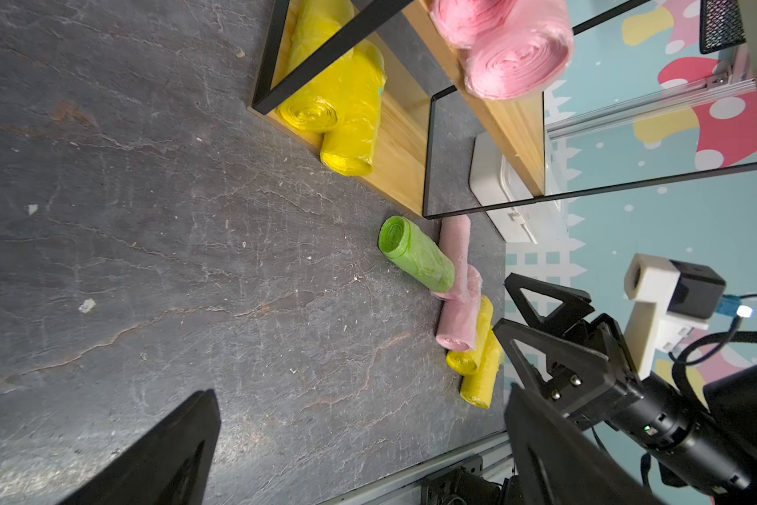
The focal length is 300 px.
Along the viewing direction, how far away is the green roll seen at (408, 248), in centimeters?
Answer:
approx. 37 centimeters
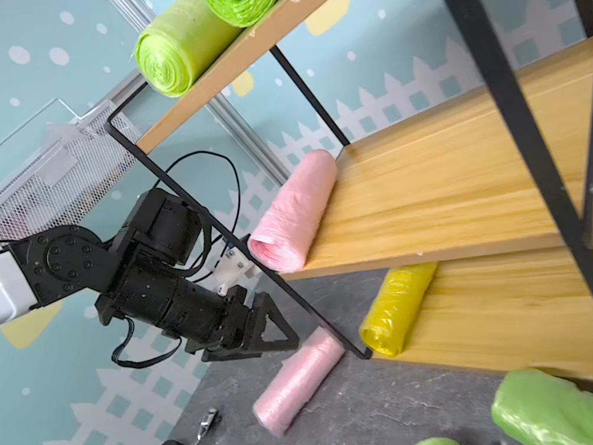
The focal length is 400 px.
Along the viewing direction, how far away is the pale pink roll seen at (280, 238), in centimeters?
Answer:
approx. 37 centimeters
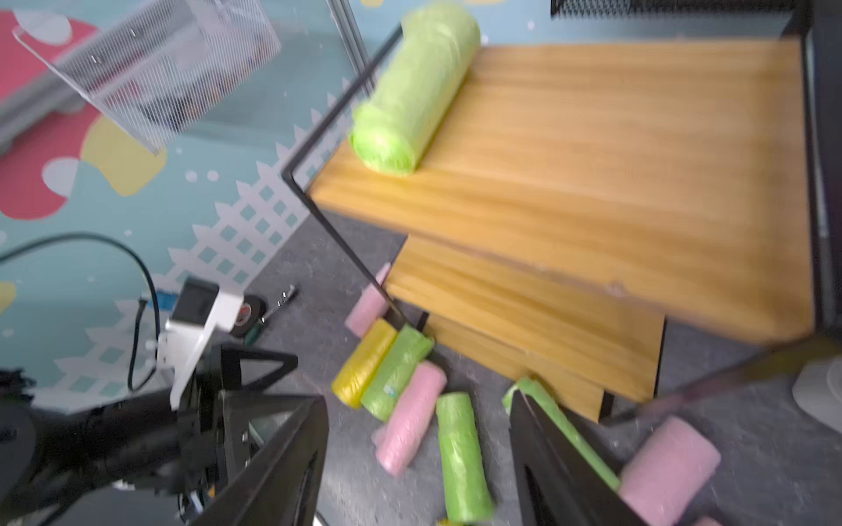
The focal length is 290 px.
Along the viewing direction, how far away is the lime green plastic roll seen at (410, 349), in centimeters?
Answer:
approx. 47 centimeters
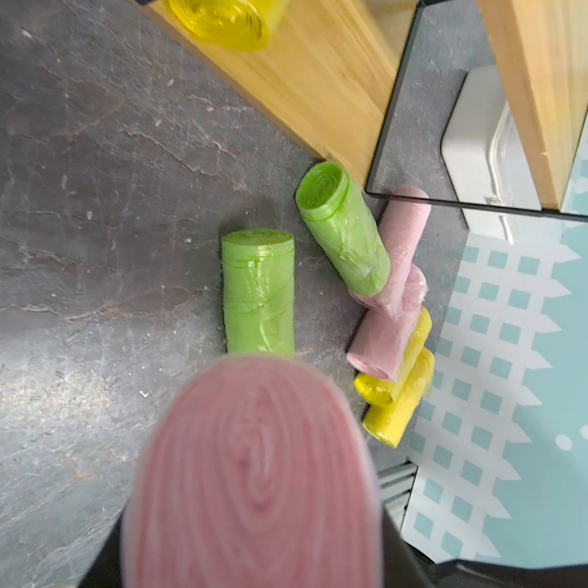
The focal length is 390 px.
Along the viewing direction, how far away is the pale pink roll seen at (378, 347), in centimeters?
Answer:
approx. 43 centimeters
